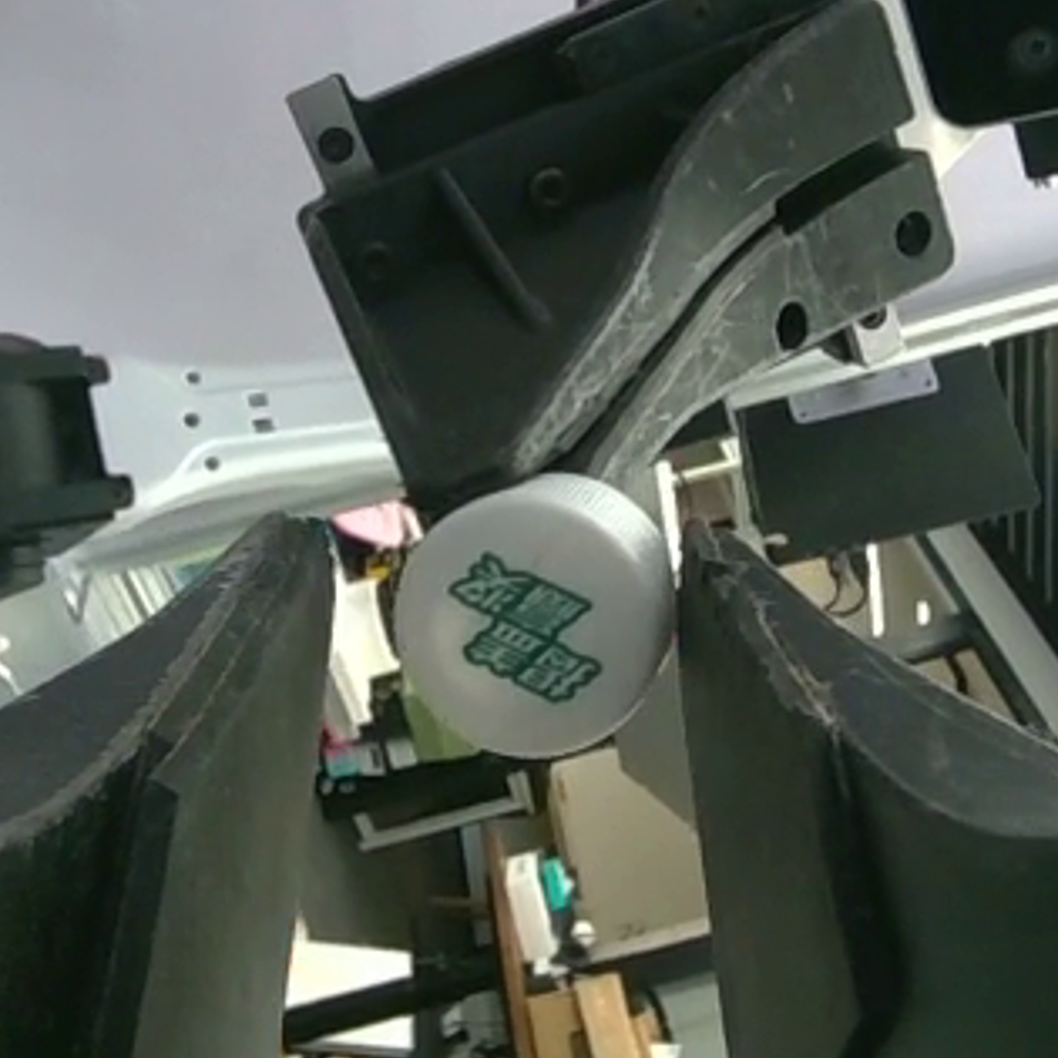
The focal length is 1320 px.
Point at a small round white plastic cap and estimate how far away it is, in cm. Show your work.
Location: (535, 599)
Endpoints: (535, 478), (535, 757)
Apparent span = 757 - 478 = 279 px
True span: about 3.0 cm
Distance from the camera = focal length * true span / apparent span = 1320 * 3.0 / 279 = 14.2 cm
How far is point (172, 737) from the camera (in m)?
0.084
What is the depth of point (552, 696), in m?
0.141
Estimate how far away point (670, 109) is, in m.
0.213
